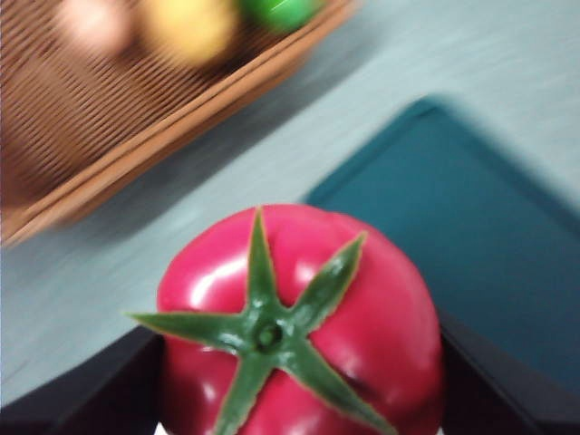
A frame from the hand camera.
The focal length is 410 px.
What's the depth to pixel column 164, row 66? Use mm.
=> 320 mm.
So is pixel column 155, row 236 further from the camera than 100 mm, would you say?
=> Yep.
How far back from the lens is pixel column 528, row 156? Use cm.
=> 31.0 cm.
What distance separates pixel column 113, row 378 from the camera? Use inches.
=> 3.1 in.
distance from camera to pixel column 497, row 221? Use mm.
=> 289 mm.
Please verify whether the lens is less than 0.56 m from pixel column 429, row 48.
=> Yep.
